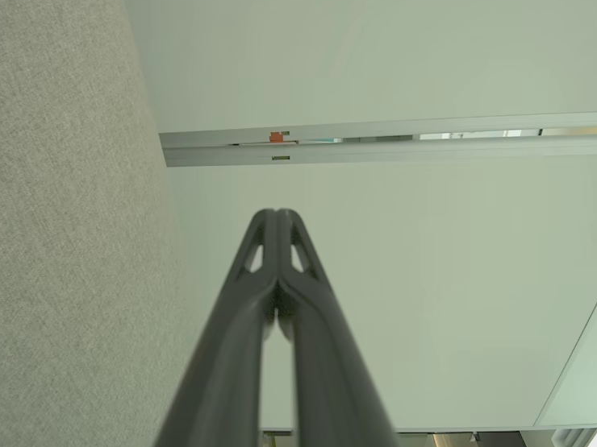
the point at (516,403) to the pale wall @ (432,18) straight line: 1134 millimetres.
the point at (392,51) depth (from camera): 652 millimetres.
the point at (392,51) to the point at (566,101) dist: 328 millimetres.
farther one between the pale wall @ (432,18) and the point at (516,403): The point at (516,403).
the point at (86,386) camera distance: 251 millimetres.
